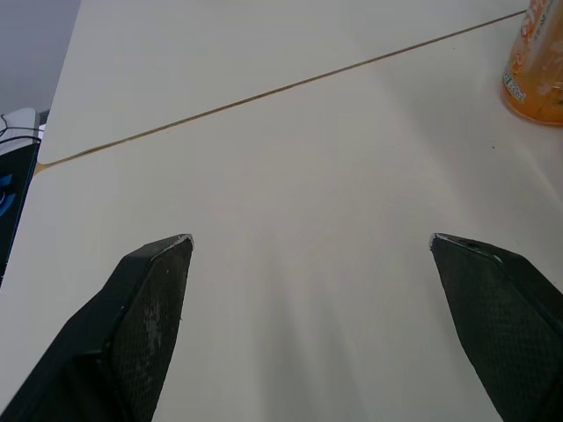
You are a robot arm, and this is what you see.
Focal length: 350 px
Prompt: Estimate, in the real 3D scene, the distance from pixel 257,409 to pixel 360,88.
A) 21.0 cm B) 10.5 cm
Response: A)

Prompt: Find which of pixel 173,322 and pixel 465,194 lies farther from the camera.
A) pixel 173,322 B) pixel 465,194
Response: B)

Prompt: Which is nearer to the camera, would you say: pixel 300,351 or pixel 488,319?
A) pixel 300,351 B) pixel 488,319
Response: B)

